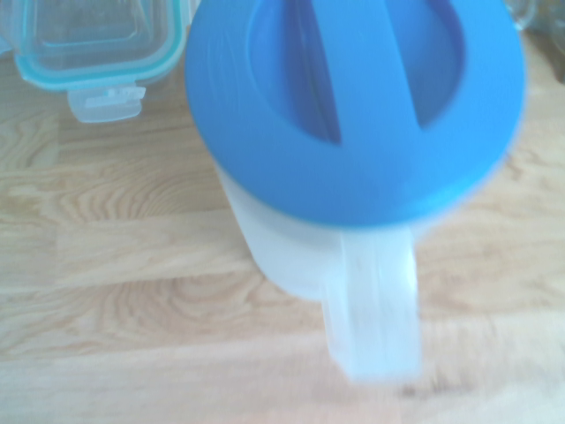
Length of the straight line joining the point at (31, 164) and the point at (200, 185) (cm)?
~13.9 cm

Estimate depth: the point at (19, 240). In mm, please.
~422 mm

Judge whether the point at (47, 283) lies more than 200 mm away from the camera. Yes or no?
Yes

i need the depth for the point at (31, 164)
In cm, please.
~44.1 cm

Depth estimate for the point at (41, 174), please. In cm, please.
~43.8 cm

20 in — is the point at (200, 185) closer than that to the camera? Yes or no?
Yes

